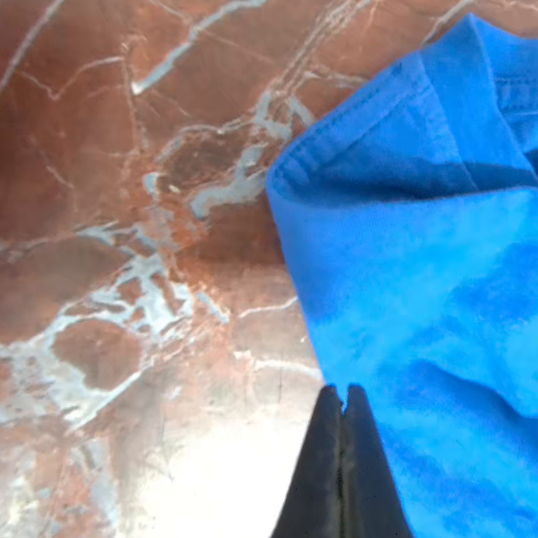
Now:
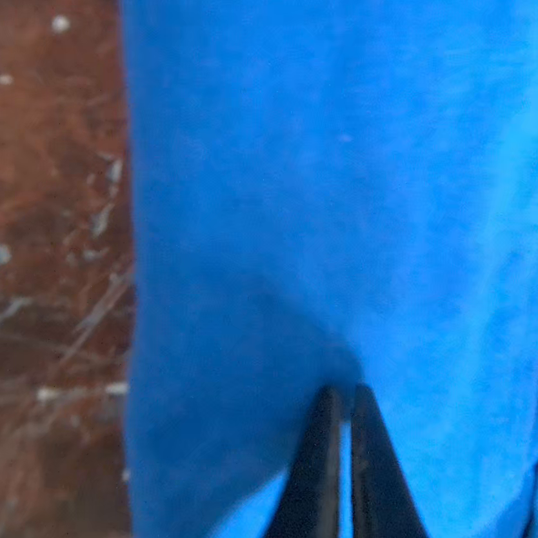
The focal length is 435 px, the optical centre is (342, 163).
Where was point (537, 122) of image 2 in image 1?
out of view
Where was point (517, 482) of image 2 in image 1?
out of view
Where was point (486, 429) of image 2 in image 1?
out of view
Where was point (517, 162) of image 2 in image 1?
out of view
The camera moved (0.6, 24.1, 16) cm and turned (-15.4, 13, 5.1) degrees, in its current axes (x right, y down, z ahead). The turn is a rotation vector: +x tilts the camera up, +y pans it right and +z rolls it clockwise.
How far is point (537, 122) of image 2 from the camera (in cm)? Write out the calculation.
In image 1: out of view, so can't triangulate
Depth ≈ 9.4 cm
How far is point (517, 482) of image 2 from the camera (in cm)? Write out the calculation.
In image 1: out of view, so can't triangulate
Depth ≈ 14.8 cm
